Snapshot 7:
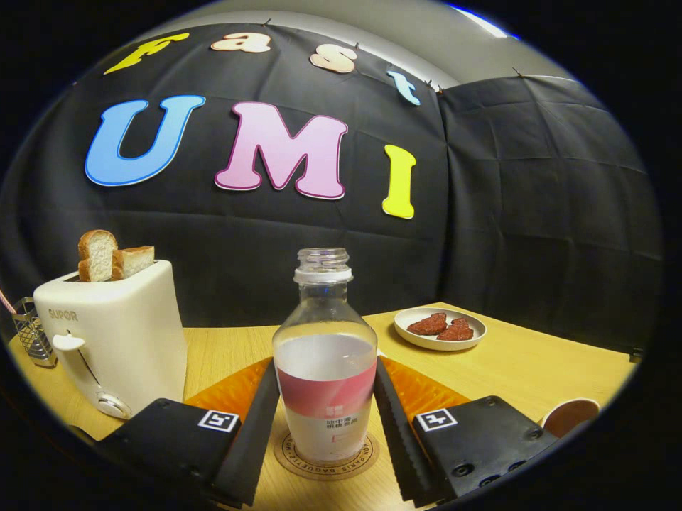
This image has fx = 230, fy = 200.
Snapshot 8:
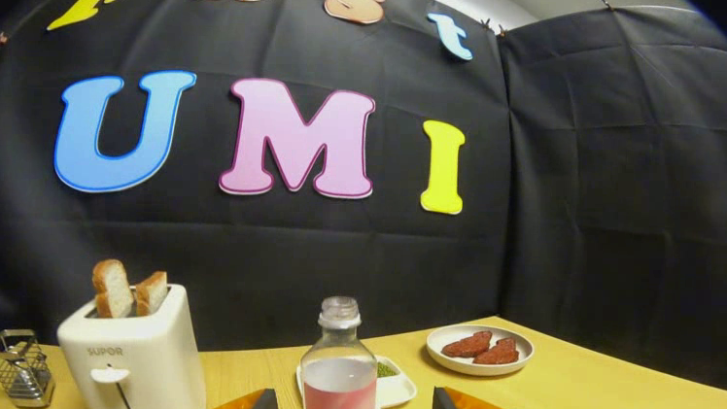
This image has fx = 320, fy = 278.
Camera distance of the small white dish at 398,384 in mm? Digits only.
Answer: 383
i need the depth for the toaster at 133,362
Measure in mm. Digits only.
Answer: 179
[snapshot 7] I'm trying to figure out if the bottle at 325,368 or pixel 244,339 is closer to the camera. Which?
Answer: bottle at 325,368
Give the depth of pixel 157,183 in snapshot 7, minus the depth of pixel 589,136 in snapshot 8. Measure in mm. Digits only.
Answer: -519
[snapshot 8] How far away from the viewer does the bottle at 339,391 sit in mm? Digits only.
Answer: 189
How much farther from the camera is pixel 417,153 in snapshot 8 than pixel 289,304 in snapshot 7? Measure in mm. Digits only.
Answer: 284
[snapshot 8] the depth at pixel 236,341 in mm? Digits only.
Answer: 544
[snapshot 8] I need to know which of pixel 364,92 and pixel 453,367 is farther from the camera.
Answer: pixel 364,92
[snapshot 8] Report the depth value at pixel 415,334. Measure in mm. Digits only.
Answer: 612
